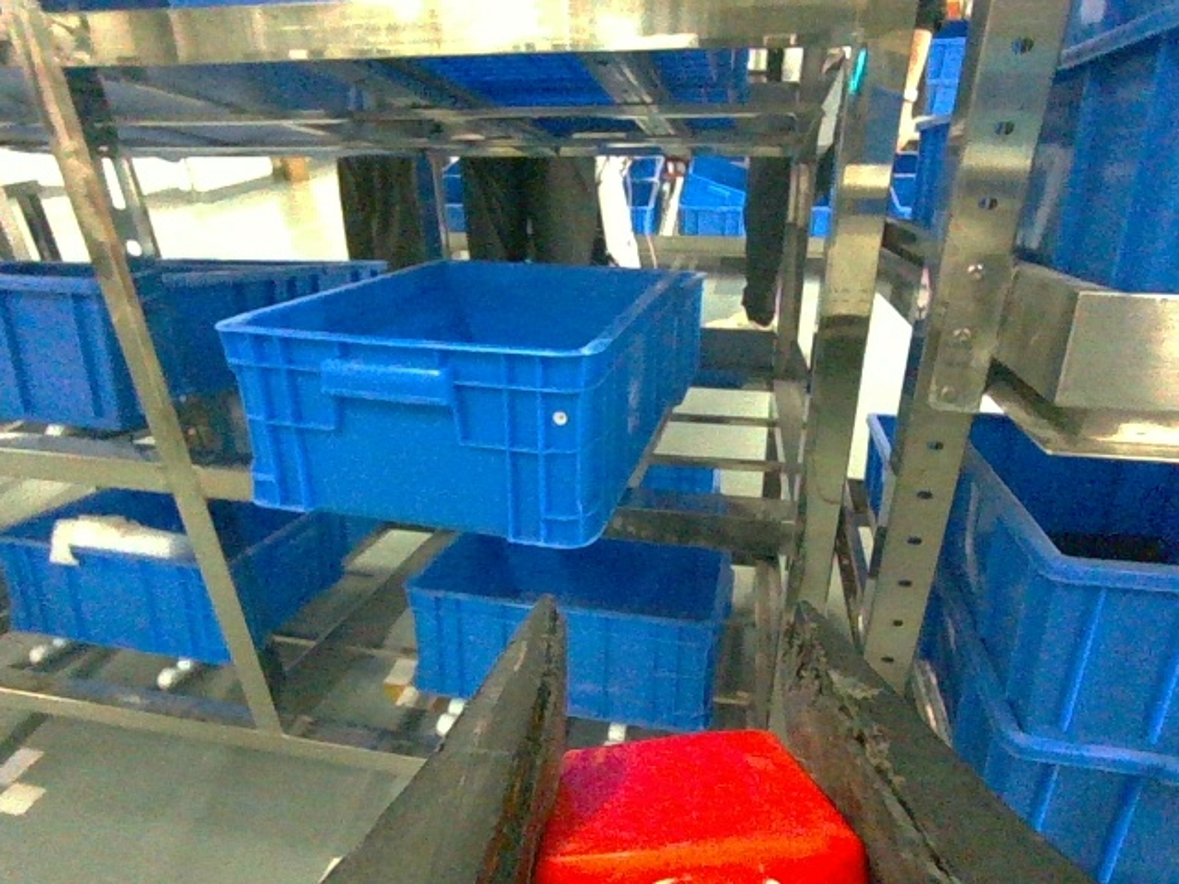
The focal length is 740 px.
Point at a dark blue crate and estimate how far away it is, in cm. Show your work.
Pixel: (465, 621)
Edges: (409, 597), (717, 644)
Size in pixels = √((717 - 409)² + (644 - 597)²) = 312 px
Real size ≈ 41.5 cm
Depth = focal length · real size / size in pixels = 740 · 41.5 / 312 = 98.4 cm
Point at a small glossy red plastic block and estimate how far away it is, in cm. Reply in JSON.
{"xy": [702, 809], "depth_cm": 7.6}
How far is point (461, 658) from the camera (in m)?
1.024
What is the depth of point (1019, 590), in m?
0.667
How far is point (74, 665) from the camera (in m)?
1.168
